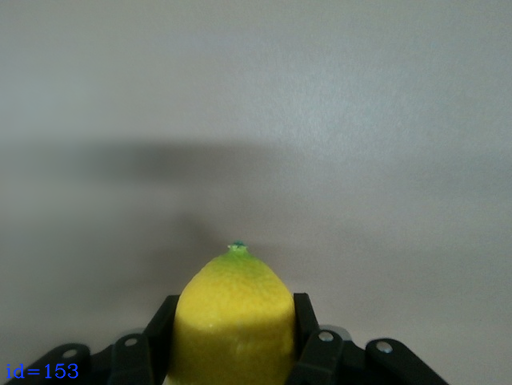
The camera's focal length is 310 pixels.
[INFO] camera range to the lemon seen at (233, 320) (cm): 12.1
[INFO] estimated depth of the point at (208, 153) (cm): 23.1
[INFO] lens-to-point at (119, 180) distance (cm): 23.5
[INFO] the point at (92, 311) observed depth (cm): 25.4
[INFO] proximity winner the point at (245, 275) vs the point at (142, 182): point at (245, 275)
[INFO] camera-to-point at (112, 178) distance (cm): 23.5
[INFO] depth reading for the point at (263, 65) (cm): 22.0
